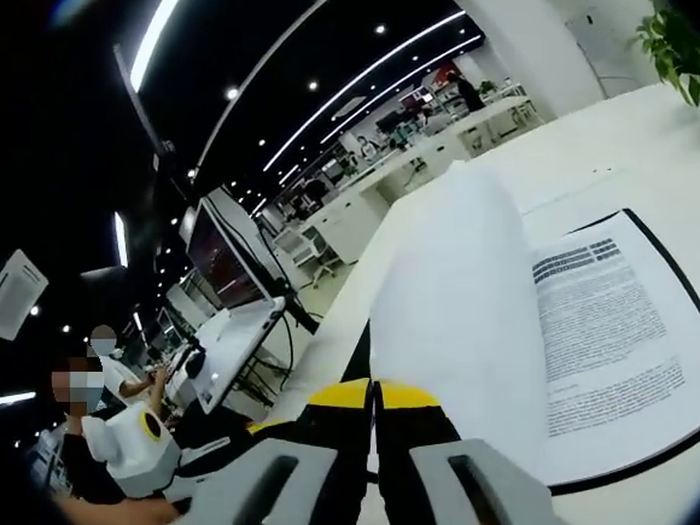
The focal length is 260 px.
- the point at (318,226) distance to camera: 2.950 metres.
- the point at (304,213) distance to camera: 5.111 metres.
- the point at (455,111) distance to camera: 3.551 metres.
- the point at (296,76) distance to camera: 3.359 metres.
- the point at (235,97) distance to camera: 2.322 metres.
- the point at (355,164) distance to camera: 5.804 metres.
